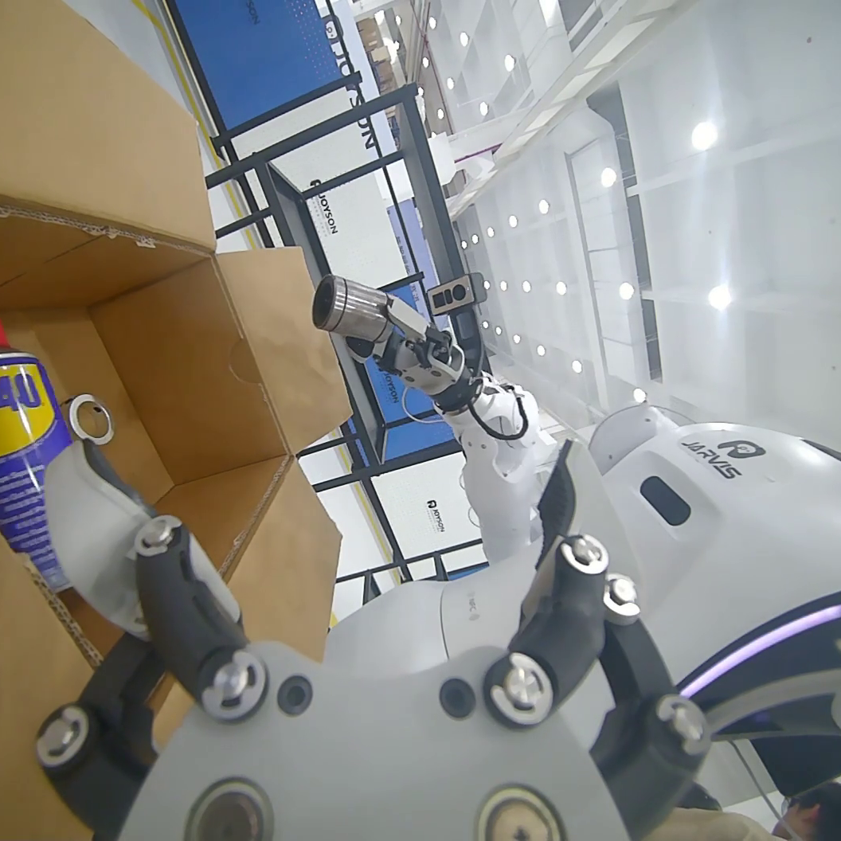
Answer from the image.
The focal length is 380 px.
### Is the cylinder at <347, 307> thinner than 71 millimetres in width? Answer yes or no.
Yes.

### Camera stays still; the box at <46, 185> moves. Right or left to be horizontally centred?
Right.

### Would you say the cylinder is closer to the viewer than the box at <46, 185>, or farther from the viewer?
Farther.

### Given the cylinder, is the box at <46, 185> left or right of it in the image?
Left.

